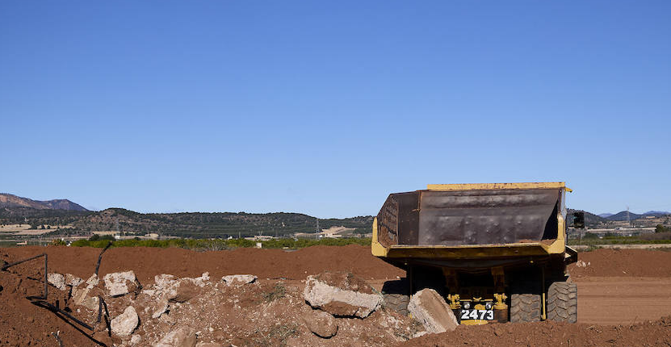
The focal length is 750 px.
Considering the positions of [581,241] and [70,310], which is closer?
[70,310]

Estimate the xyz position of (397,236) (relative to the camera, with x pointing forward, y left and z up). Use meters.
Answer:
(11.71, -0.98, -0.99)

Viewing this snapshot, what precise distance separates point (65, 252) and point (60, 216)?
4721cm

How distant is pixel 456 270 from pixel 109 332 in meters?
5.41

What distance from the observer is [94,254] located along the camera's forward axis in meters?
27.6

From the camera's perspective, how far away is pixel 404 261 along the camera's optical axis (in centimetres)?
1204

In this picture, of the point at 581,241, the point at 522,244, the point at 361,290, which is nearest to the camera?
the point at 522,244

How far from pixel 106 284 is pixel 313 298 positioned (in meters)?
3.78

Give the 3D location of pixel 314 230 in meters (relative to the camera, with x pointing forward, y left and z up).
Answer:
(78.86, 2.19, -6.04)

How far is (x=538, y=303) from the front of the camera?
11.6 m

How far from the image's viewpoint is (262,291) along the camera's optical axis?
12.7m

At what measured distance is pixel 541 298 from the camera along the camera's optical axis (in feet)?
38.2

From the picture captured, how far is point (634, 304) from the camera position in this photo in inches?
892

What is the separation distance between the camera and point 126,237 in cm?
5154

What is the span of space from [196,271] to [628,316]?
53.2 feet

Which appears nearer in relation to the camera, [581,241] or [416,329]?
[416,329]

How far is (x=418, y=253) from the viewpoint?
11.1 meters

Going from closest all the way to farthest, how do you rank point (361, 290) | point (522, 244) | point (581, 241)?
1. point (522, 244)
2. point (361, 290)
3. point (581, 241)

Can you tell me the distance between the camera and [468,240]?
37.3 ft

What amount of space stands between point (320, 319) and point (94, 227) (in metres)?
59.8

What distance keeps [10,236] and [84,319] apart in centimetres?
3676

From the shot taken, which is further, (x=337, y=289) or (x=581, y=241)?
(x=581, y=241)

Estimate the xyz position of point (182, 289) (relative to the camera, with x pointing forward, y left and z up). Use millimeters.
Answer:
(12857, 2624, -1991)
